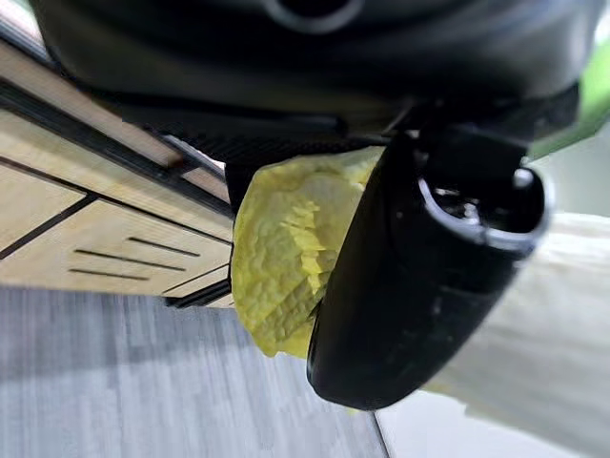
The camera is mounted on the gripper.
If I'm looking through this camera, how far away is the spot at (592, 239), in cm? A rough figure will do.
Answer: 9
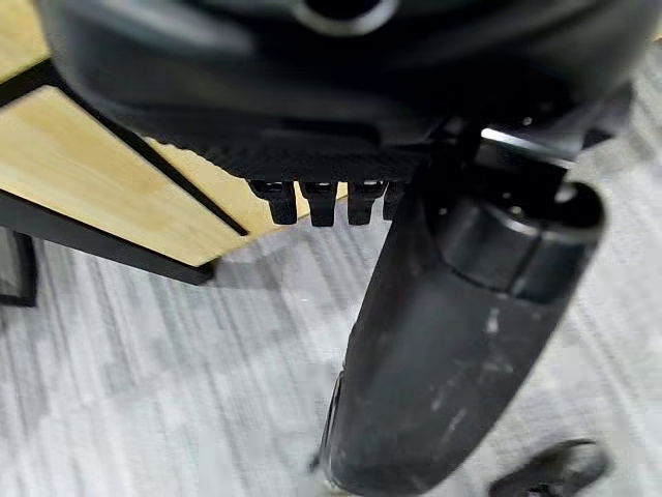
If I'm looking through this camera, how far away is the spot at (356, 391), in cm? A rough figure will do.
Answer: 8
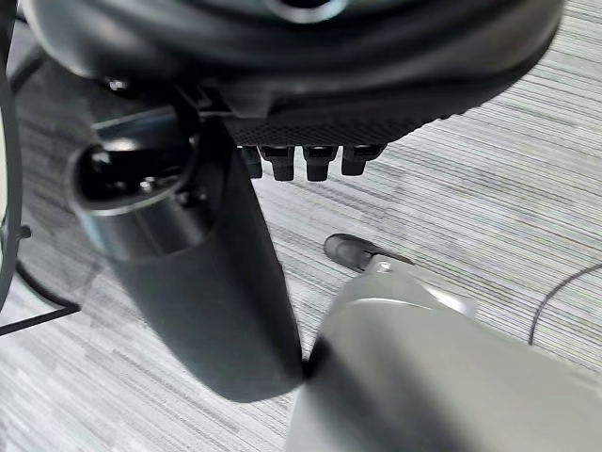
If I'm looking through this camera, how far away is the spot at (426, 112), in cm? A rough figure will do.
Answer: 7
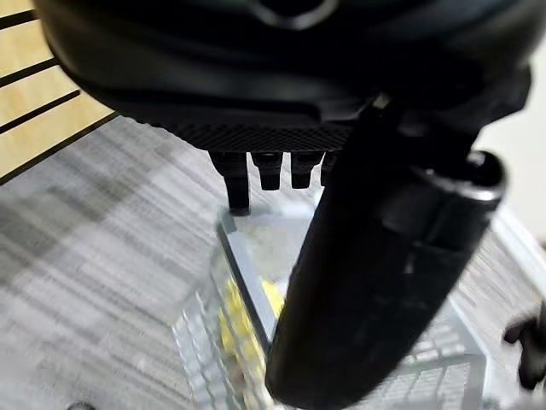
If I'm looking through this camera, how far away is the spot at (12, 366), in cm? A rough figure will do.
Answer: 46
